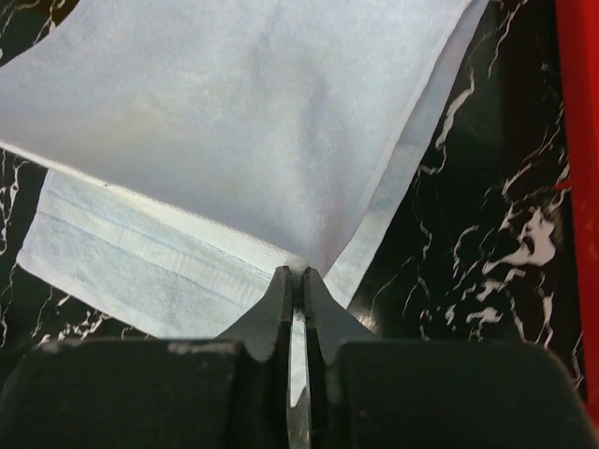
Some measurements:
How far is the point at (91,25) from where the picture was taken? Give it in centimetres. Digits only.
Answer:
32.5
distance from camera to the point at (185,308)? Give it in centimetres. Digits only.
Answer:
32.1
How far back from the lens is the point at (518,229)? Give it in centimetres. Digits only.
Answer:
26.4
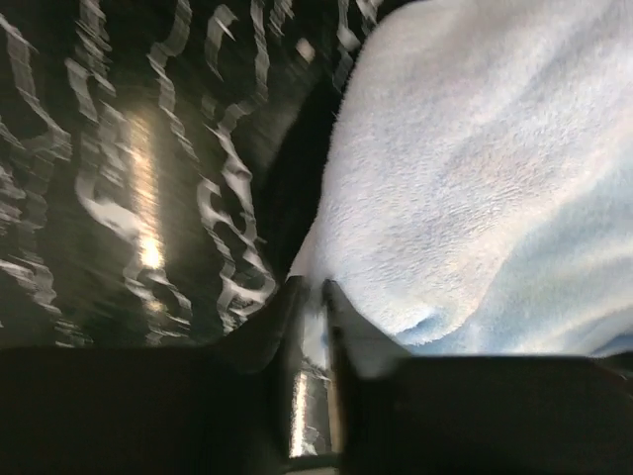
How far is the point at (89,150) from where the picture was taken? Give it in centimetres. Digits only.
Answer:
17.7
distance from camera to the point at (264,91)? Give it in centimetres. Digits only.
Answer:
18.3
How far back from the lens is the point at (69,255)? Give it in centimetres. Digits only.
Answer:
19.1
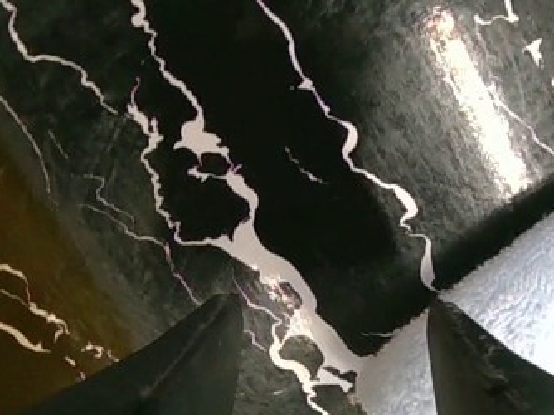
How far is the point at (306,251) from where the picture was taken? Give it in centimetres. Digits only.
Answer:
16.8
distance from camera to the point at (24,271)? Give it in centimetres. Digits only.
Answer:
17.1
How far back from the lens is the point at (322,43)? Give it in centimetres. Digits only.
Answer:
15.0
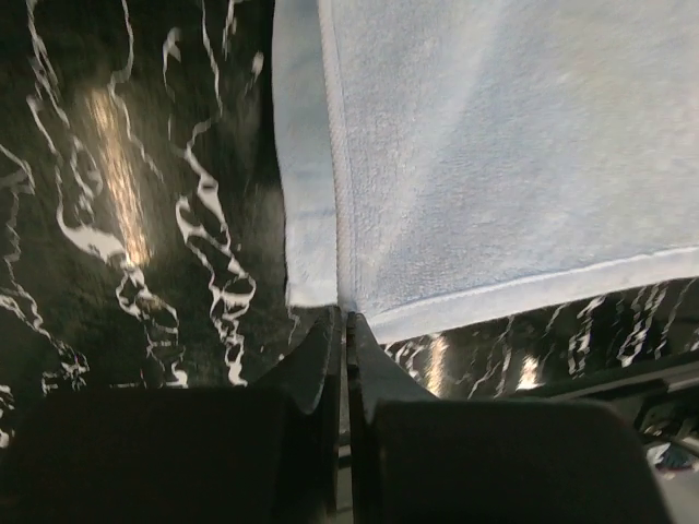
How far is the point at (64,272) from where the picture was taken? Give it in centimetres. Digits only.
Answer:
21.9
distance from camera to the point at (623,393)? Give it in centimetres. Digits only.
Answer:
41.3
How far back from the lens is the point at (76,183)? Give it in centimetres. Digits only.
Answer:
20.3
